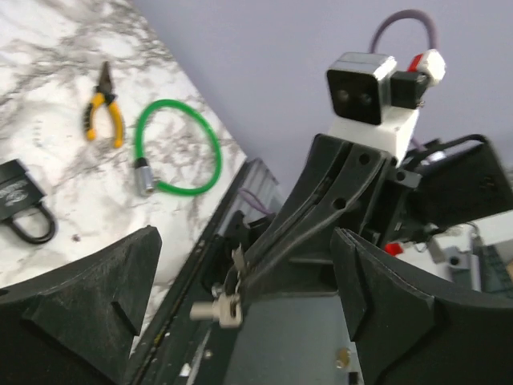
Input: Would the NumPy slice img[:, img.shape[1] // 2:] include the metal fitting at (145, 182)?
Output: no
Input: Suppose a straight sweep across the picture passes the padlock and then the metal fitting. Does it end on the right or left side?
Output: right
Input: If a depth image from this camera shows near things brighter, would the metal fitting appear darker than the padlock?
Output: yes
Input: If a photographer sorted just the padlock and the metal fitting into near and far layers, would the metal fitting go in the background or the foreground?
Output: the background
